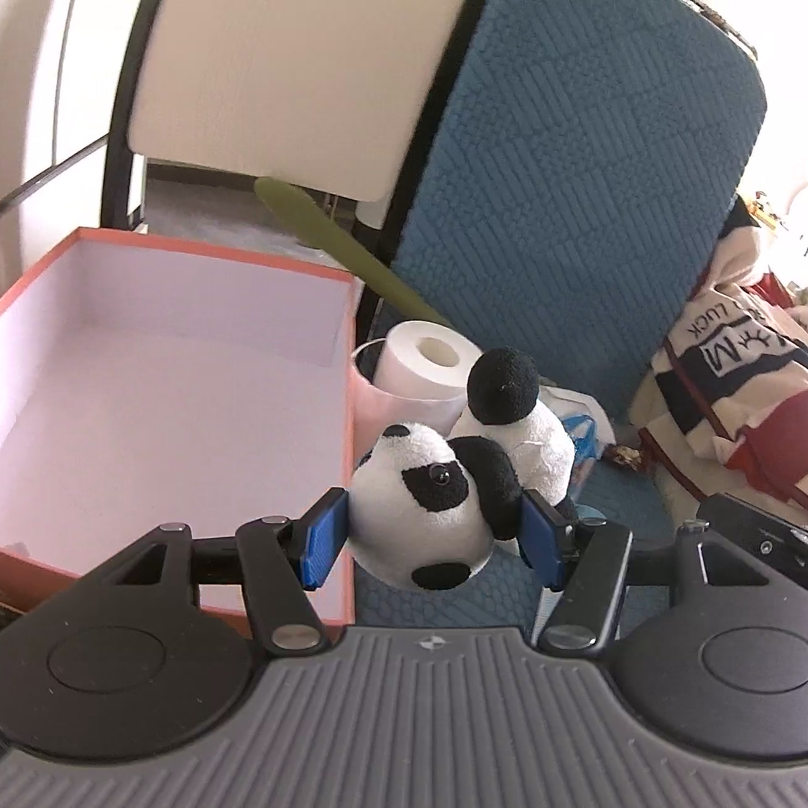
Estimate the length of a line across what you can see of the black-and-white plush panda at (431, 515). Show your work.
Actual span: about 4.6 cm
Endpoints: (417, 589), (446, 441)
Apparent span = sqrt((446 - 417)^2 + (589 - 441)^2) = 151 px
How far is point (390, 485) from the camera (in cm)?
13.0
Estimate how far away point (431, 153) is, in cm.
39.2
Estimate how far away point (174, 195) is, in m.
1.62
